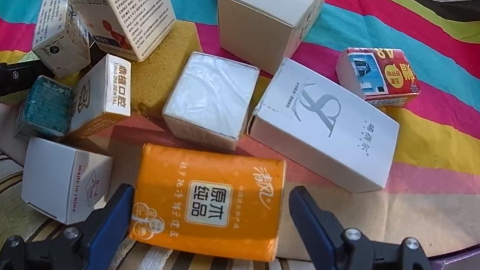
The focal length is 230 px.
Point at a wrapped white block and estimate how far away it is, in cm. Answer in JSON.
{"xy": [210, 94], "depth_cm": 11.5}
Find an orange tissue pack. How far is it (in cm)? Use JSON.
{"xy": [210, 205], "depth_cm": 9.9}
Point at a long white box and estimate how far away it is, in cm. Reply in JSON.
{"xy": [325, 124], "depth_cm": 10.5}
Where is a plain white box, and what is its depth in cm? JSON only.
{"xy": [277, 5], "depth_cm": 11.4}
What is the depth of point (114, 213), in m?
0.086
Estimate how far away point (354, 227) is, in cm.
11.6
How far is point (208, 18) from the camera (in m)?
0.177
